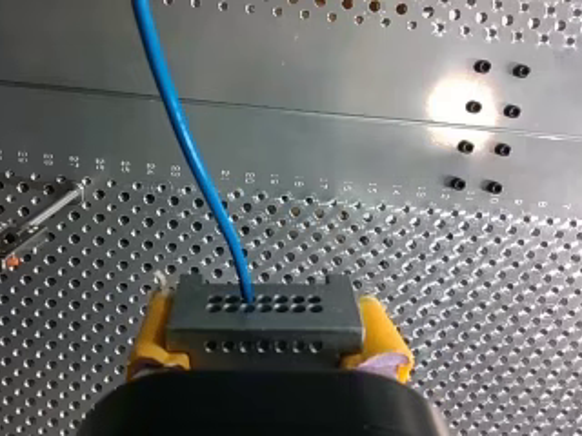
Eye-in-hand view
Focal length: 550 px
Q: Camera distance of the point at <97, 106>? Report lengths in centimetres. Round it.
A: ~42 centimetres
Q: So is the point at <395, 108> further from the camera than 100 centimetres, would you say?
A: no
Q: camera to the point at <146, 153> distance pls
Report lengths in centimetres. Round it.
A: ~43 centimetres
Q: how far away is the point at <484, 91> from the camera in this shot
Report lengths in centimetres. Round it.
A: ~43 centimetres
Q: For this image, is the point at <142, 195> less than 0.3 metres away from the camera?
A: no
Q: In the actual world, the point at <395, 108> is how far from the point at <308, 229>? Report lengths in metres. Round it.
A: ~0.12 metres
